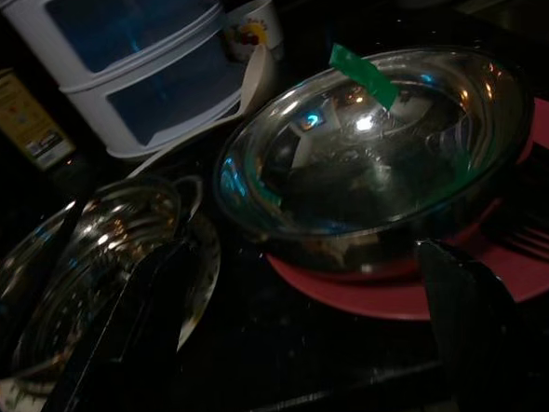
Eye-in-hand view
What distance is the surface at (526, 270) from the camera at (centimetres)? Roughly is fine. -> 18 cm
dist the surface at (138, 179) to the surface at (39, 251) (centimetres)? Roughly is fine. -> 10 cm
Please report the distance between the lens and the surface at (545, 266). Measure in centimetres. Roughly is fine. -> 17 cm
